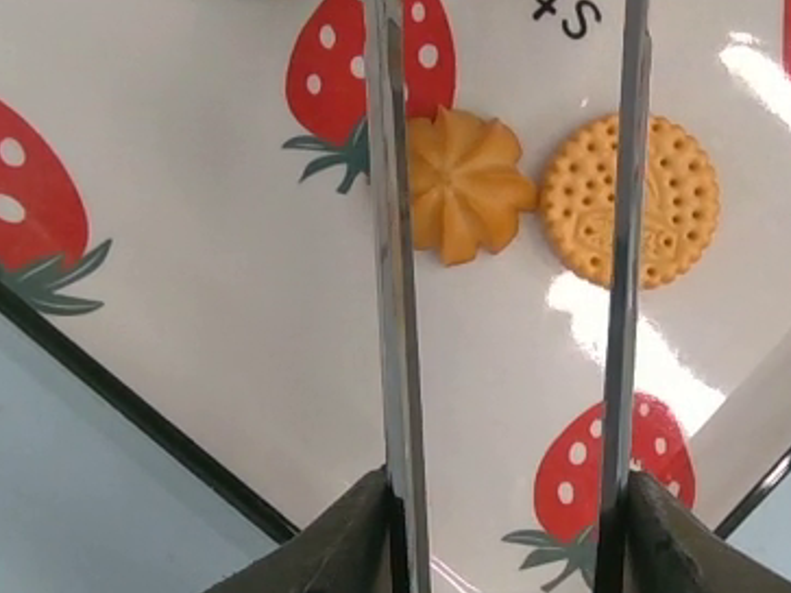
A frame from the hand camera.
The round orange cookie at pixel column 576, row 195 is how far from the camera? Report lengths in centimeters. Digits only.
23
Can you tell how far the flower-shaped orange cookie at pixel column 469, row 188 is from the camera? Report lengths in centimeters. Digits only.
23
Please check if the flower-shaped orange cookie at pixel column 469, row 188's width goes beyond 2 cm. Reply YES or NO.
YES.
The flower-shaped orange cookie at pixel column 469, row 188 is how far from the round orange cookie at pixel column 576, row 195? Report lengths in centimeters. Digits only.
3
